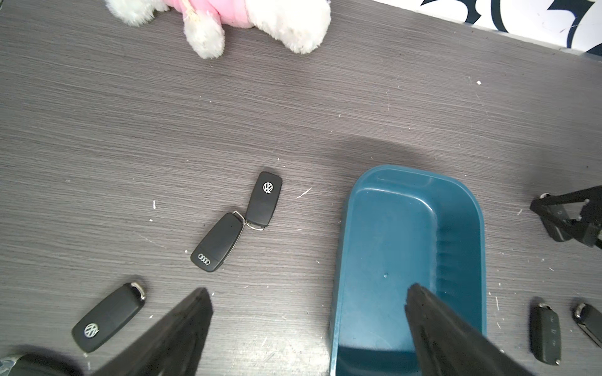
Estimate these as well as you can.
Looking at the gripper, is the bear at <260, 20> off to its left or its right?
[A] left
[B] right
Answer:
[A]
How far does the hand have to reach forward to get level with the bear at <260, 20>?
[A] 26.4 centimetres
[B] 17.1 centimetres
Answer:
[A]
